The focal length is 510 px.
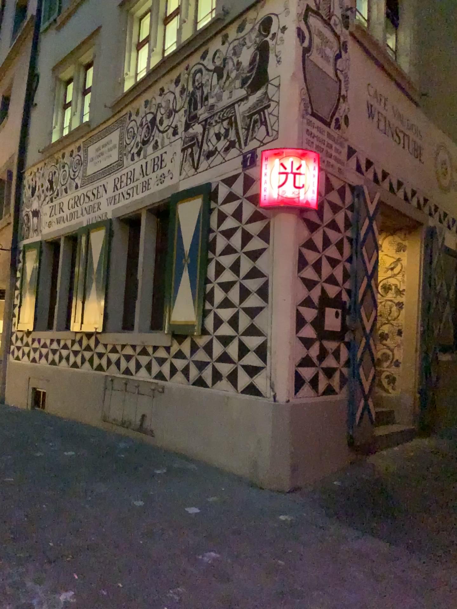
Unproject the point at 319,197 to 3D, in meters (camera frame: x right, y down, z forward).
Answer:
(0.84, -0.92, 4.62)

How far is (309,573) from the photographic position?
2.76 m

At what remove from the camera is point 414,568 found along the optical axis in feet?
9.37

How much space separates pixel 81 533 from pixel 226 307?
236 centimetres

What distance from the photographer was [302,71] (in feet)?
15.3

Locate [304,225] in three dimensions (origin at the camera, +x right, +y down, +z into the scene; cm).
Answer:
(70, -65, 457)

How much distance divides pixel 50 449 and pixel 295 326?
106 inches

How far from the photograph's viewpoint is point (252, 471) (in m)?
4.37

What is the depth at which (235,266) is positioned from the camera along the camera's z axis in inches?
189

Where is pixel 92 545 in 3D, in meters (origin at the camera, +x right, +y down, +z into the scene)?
(-0.79, 1.45, 2.97)

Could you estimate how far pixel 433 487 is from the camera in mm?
4340

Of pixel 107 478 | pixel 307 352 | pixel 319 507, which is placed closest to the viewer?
pixel 319 507

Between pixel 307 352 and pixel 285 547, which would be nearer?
pixel 285 547

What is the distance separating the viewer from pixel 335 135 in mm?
4793

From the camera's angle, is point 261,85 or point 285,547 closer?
point 285,547

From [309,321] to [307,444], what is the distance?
110 centimetres

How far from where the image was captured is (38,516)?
3354 millimetres

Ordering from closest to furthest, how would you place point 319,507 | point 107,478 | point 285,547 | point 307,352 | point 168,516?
point 285,547, point 168,516, point 319,507, point 107,478, point 307,352

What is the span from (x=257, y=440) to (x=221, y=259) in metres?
1.73

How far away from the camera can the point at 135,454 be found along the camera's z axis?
16.3 feet

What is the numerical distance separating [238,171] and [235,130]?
41 cm

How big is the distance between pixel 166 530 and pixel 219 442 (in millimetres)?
1574
